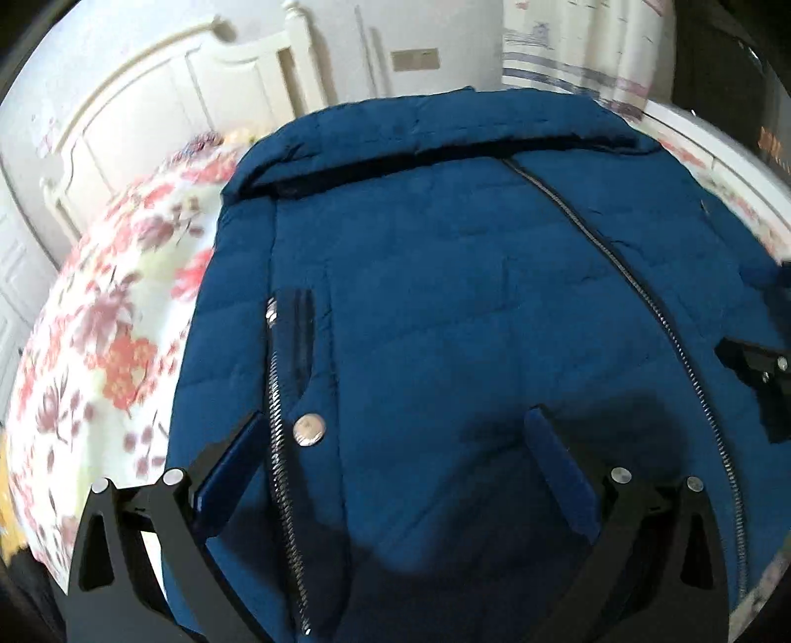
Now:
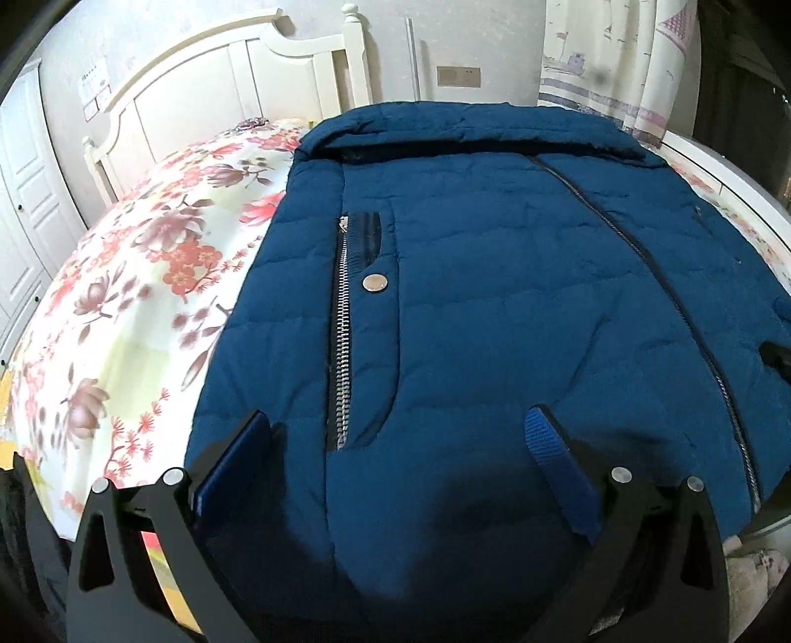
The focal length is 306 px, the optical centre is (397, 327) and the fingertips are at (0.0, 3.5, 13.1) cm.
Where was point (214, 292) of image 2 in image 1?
[154, 403]
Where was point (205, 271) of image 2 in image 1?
[143, 372]
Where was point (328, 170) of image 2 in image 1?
[259, 215]
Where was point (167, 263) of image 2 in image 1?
[104, 371]
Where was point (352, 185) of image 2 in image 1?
[284, 241]
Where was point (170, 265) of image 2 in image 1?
[107, 373]
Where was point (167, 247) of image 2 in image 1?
[100, 348]
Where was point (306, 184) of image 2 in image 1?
[233, 243]
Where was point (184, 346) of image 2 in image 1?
[139, 475]
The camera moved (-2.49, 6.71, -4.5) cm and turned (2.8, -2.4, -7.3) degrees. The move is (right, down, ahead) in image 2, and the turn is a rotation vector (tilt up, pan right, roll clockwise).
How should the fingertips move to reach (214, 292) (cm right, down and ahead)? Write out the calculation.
Match in image 1: (154, 403)
Lens distortion: too large to triangulate
Estimated depth ≈ 20.3 cm
Right of the camera ≈ -14.1 cm
Down from the camera ≈ -2.7 cm
From the fingertips = (right, down, depth) − fingertips = (-14.1, -2.7, 20.3) − (0.0, 3.5, 13.1) = (-14.1, -6.2, 7.2) cm
Would the fingertips close on that exact spot? no
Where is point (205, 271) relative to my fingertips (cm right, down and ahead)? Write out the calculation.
Match in image 1: (143, 372)
Lens distortion: too large to triangulate
Estimated depth ≈ 22.0 cm
Right of the camera ≈ -16.3 cm
Down from the camera ≈ -4.8 cm
From the fingertips = (right, down, depth) − fingertips = (-16.3, -4.8, 22.0) − (0.0, 3.5, 13.1) = (-16.3, -8.3, 8.9) cm
Would the fingertips close on that exact spot? no
